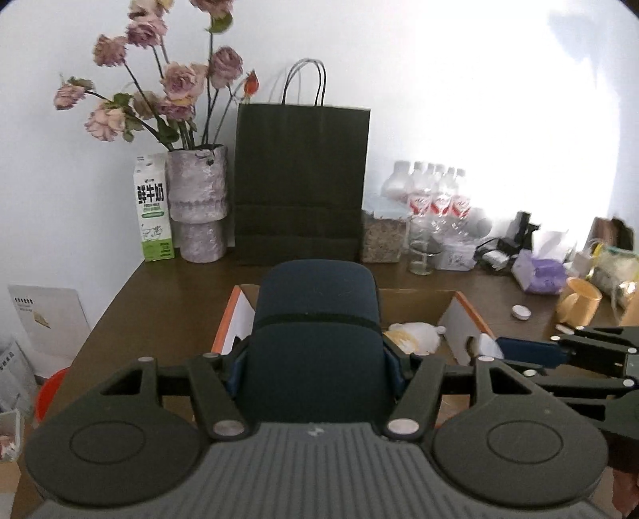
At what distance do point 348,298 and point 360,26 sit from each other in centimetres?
66.9

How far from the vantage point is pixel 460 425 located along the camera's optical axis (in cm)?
5.6

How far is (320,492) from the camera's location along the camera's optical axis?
4.1cm

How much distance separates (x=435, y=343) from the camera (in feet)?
1.156

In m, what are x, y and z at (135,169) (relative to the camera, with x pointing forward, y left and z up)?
(0.523, 0.384, 0.206)

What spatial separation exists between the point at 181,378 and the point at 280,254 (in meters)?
0.538

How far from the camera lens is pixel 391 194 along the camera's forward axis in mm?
698

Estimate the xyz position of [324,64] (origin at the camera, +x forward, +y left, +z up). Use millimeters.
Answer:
(549, -15, 449)

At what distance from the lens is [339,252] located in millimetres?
631

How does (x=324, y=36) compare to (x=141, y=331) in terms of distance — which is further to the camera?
(x=324, y=36)

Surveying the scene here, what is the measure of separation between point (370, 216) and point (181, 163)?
397 mm

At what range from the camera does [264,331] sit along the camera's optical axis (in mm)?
126

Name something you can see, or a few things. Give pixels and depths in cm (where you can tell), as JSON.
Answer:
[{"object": "yellow cup", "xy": [579, 306]}, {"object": "brown desk", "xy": [172, 304], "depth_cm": 47.8}, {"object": "milk carton", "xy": [154, 208], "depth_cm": 56.3}, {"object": "dark blue rounded case", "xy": [316, 319], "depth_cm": 13.2}, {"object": "black paper bag", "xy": [302, 180], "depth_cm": 56.2}, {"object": "open cardboard box", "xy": [459, 315], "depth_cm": 40.5}]

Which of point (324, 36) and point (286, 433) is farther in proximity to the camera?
point (324, 36)

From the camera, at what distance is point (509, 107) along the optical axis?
60.9 centimetres

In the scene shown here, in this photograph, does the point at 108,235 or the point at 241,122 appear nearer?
the point at 241,122

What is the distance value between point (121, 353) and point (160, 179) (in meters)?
0.365

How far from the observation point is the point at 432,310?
444 mm
